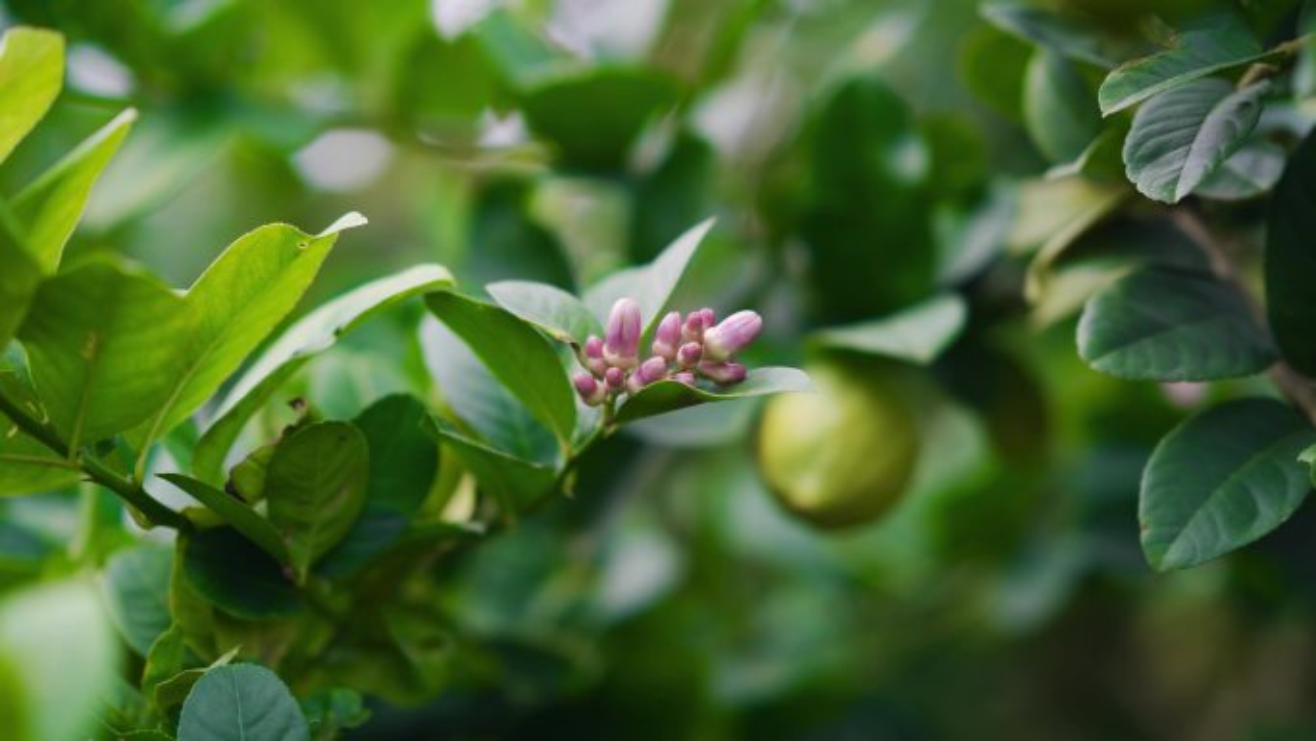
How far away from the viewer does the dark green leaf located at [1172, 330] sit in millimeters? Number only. 481
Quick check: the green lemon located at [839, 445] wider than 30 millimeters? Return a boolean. True
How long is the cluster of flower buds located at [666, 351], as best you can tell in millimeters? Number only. 46
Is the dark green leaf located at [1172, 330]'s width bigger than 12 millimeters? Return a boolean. True
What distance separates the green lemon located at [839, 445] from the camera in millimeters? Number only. 565
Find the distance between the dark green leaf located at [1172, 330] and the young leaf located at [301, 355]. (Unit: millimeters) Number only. 217
